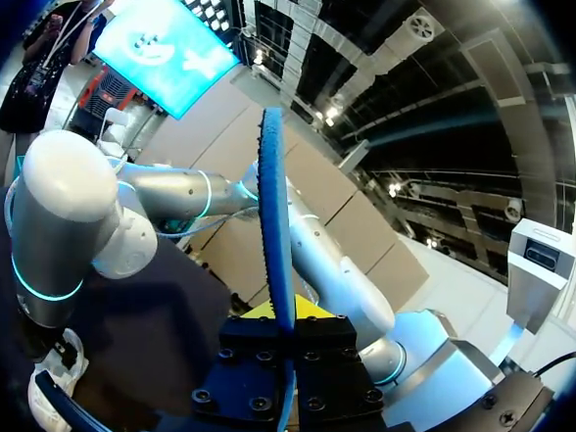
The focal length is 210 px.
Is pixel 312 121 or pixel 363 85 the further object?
pixel 312 121

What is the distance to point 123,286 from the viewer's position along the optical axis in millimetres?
488

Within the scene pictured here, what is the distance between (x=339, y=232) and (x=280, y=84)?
722.8cm

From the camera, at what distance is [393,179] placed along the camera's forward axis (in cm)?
747.6

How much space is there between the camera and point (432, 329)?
34.2 centimetres

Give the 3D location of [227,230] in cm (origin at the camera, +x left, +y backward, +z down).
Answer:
(65.9, -219.9, 16.1)

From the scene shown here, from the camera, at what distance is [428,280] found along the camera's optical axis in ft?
7.81

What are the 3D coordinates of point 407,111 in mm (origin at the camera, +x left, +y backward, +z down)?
(-3388, -4652, -3000)

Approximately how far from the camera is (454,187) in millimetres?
5211

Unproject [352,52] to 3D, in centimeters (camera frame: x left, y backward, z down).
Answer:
(-145.8, -348.4, -375.7)

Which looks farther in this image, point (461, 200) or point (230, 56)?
point (461, 200)

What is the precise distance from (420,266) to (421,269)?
5.1 centimetres

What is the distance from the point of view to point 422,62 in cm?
289.2

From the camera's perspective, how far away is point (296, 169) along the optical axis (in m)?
2.12

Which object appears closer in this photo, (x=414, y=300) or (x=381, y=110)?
(x=414, y=300)

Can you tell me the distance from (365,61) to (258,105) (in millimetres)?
3340

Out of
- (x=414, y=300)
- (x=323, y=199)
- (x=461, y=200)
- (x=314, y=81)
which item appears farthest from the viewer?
(x=314, y=81)

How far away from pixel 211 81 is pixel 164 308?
143.8cm

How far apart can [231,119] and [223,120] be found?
9.7 cm

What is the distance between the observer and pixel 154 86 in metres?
0.99

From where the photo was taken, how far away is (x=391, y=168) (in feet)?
23.23

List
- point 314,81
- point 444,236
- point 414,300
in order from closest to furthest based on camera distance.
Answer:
point 414,300 → point 314,81 → point 444,236

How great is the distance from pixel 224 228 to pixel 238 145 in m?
0.95
